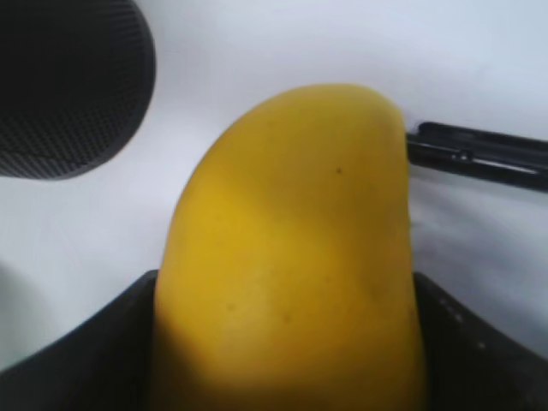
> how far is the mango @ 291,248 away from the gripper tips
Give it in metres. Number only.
0.049
